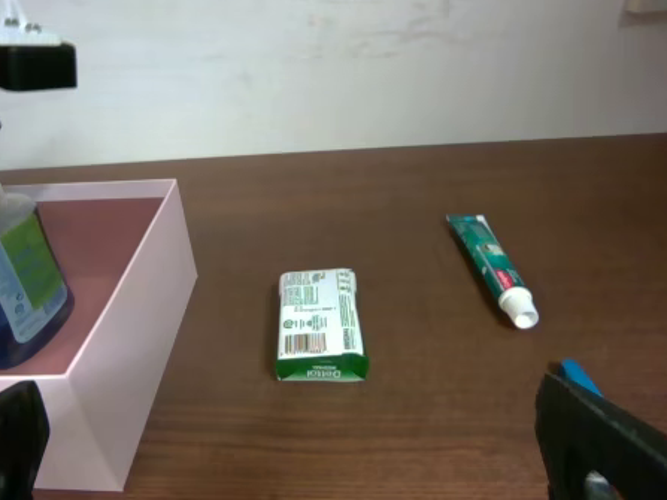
<question>The bottle at column 2, row 276 sideways from the fingers: how far, in inches? Positive means left.</question>
<answer>7.1</answer>
<question>What left-right shift would put the TCP in line with the teal toothpaste tube at column 469, row 224, in inches? Positive means left.</question>
<answer>-6.5</answer>
<question>Robot, how far forward along the gripper's axis is the green soap packet at column 320, row 355 from your fingertips, in inches?</question>
<answer>6.4</answer>
<question>How much farther forward along the tool axis is the teal toothpaste tube at column 469, row 224 than the fingertips, in inches?</question>
<answer>12.3</answer>
<question>How far ahead along the tool axis is the bottle at column 2, row 276 from the TCP, in inches?</question>
<answer>7.8</answer>
<question>Relative to the gripper, is the green soap packet at column 320, row 355 on the left? Yes or no?</question>
<answer>no</answer>
